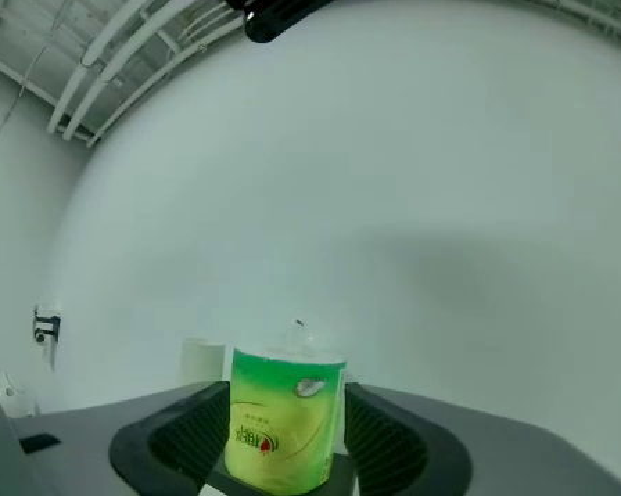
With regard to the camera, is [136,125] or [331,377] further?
[136,125]

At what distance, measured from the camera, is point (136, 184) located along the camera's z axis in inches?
18.97

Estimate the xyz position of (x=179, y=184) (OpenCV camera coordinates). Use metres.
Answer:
(-0.267, -0.140, 0.380)

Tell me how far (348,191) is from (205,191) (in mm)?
246

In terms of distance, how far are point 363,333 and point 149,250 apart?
0.420 metres

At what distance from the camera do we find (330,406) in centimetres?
12.1

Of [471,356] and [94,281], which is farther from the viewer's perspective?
[94,281]

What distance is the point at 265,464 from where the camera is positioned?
93 millimetres

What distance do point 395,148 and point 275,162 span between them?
0.549 feet

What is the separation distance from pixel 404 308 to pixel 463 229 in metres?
0.104

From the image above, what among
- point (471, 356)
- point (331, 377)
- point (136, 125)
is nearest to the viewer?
point (331, 377)

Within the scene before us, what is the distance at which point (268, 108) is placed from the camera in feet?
1.202

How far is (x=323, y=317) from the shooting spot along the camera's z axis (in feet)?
0.673

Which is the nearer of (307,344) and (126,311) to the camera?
(307,344)

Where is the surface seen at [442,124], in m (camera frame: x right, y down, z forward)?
(0.178, -0.170, 0.244)

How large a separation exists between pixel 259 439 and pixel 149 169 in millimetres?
670

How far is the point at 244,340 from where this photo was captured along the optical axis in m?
0.219

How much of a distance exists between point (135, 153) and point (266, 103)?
60.5cm

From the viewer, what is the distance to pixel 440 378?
0.154 m

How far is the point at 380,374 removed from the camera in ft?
0.559

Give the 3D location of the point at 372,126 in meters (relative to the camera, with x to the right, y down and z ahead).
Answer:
(0.087, -0.169, 0.274)

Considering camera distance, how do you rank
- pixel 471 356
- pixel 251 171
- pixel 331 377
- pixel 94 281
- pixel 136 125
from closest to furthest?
pixel 331 377 < pixel 471 356 < pixel 251 171 < pixel 94 281 < pixel 136 125

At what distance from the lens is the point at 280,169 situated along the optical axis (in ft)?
0.967
